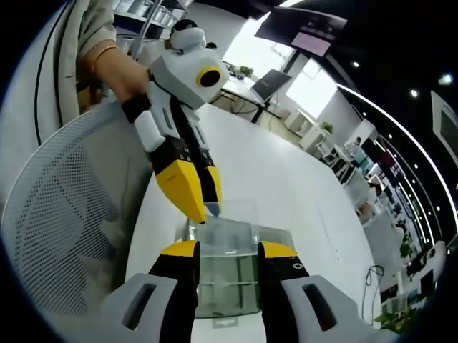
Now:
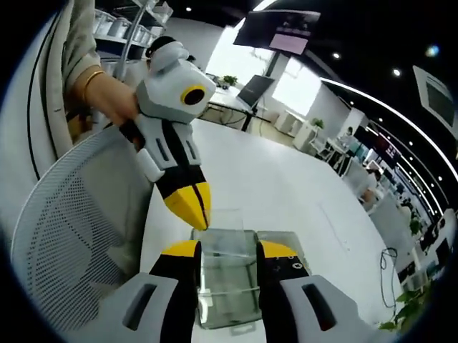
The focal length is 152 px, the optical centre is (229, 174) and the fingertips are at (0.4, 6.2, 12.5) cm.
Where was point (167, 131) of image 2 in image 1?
[174, 110]
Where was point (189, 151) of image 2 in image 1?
[198, 135]
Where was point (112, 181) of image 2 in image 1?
[113, 155]
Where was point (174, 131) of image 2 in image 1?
[182, 111]
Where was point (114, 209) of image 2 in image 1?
[112, 182]
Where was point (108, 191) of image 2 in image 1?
[108, 164]
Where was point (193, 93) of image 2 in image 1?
[209, 75]
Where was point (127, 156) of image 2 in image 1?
[131, 132]
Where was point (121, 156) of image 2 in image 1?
[125, 132]
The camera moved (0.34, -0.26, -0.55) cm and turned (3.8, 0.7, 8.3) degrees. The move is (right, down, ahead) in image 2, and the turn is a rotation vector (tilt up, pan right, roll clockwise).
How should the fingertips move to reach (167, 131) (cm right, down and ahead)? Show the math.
Same point in image 1: (174, 110)
Lens distortion: too large to triangulate
Estimated depth ≈ 16.2 cm
Right of the camera ≈ -7.3 cm
Down from the camera ≈ -5.1 cm
From the fingertips = (right, down, depth) − fingertips = (-7.3, -5.1, 16.2) − (0.4, 6.2, 12.5) = (-7.7, -11.3, 3.7) cm
Between the fingers? no
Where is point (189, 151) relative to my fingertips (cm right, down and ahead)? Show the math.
Same point in image 1: (198, 135)
Lens distortion: small
Corrected for the turn = (198, 135) rotated by (-3.8, -0.7, -8.3) degrees = (192, 150)
Parallax in x = 192 − 189 = 3 px, too small to triangulate
Estimated depth ≈ 17.0 cm
Right of the camera ≈ -4.6 cm
Down from the camera ≈ -2.8 cm
From the fingertips = (right, down, depth) − fingertips = (-4.6, -2.8, 17.0) − (0.4, 6.2, 12.5) = (-5.0, -9.0, 4.5) cm
Between the fingers? no
